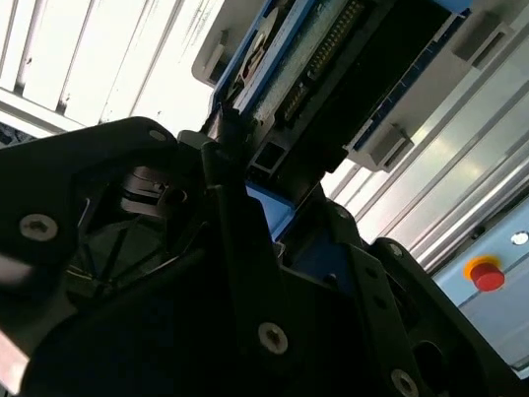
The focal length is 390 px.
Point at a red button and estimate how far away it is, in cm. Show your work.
Location: (487, 277)
Edges: (477, 286), (496, 267)
Size in pixels = sqrt((496 - 477)^2 + (286 - 267)^2) = 27 px
Physical size: about 2.8 cm
Distance = focal length * physical size / size in pixels = 390 * 2.8 / 27 = 40.4 cm
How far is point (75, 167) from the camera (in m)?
0.084
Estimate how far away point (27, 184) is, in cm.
7.4
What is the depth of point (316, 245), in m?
0.117
